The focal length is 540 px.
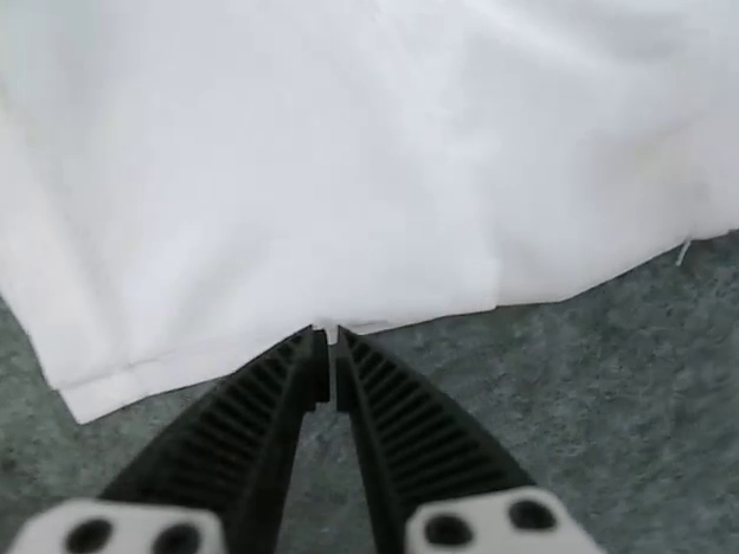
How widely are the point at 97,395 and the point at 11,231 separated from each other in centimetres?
4.6

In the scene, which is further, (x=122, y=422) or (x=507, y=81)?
(x=122, y=422)

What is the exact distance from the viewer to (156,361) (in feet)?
0.443

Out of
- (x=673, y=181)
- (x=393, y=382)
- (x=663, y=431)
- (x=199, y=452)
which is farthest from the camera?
(x=663, y=431)

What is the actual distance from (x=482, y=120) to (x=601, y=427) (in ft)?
0.327

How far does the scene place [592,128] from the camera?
12.5 cm

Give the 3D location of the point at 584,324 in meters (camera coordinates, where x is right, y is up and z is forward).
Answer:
(0.058, -0.013, 0.147)

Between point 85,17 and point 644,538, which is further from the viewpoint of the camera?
point 644,538

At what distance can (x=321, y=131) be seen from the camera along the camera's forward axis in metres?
0.123

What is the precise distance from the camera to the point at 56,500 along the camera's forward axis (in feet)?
0.493

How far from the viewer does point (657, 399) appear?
160 mm

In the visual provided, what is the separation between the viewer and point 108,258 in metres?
0.126

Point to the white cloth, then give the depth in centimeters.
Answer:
(287,149), 12.4 centimeters

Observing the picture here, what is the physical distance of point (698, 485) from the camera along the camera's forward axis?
0.581 feet

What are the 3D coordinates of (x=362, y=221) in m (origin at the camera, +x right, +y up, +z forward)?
(-0.002, 0.013, 0.130)

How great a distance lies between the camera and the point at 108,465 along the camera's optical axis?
0.485ft

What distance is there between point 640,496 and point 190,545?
0.511ft

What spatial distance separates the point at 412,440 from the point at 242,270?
60 millimetres
